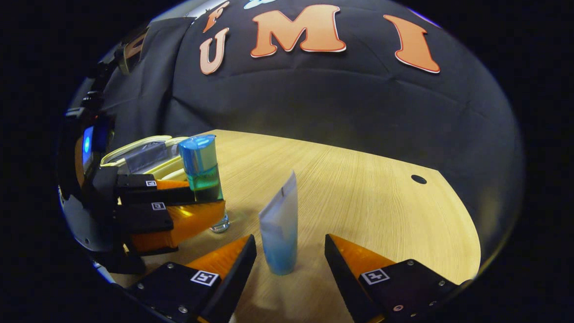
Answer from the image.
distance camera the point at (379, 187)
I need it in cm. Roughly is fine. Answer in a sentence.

The z-distance from the camera to the point at (379, 187) is 32 cm.

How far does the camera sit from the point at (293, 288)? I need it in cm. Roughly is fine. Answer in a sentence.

The point at (293, 288) has a depth from the camera of 12 cm.

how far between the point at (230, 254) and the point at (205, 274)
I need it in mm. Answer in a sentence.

The distance of the point at (230, 254) from the point at (205, 274) is about 40 mm.

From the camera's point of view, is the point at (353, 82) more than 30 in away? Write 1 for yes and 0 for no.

0

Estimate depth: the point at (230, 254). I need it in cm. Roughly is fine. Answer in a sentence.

The distance from the camera to the point at (230, 254) is 10 cm.

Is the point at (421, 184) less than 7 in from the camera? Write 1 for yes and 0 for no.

0

